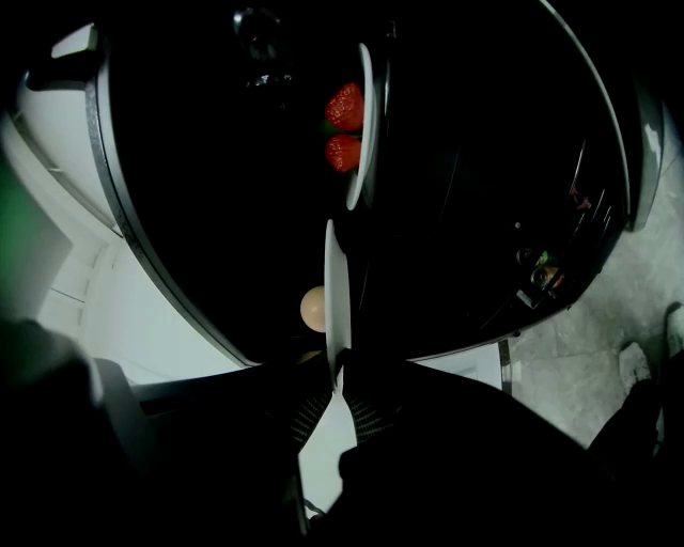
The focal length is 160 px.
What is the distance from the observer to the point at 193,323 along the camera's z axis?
119mm

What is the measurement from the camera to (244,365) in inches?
7.62

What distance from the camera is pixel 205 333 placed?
0.432 ft

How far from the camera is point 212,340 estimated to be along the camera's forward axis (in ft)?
0.460

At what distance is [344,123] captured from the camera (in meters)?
0.098

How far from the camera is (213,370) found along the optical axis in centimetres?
49.2

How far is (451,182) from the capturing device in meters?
0.261
